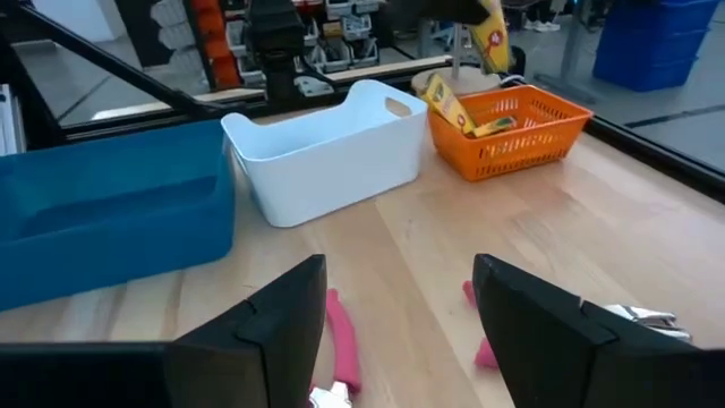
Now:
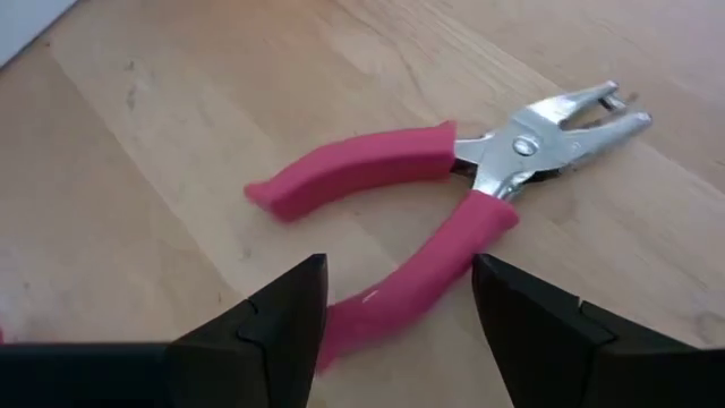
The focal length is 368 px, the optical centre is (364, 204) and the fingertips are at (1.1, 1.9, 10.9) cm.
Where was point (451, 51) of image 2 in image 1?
[577, 265]
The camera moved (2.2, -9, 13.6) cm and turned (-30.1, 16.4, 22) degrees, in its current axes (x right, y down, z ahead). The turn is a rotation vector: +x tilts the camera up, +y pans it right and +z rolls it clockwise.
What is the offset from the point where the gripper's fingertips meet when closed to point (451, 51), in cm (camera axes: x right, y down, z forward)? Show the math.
Same point in image 1: (577, 265)
Lens distortion: small
Corrected for the turn = (577, 265) rotated by (30.1, -16.4, -22) degrees = (437, 7)
Shift in y = 7 - 51 = -44 px
Pixels from centre = 7 - 204 = -197 px
Depth = (focal length * move down - pixels from centre * move ahead) / shift = (368 * (-9) - (-197) * 13.6) / (-44) = (-3312 - (-2679.2)) / (-44) = -632.8 / (-44) = 14.4 cm
Right of the camera = (x - centre x) * depth / focal length = (451 - 364) * 14.4 / 368 = 3.4 cm
Down from the camera = (y - centre y) * depth / focal length = (51 - 204) * 14.4 / 368 = -6.0 cm
From the fingertips = (right, down, depth) - fingertips = (3.4, -6.0, 14.4) - (1.1, 1.9, 10.9) = (2.3, -7.9, 3.5) cm
Between the fingers? no
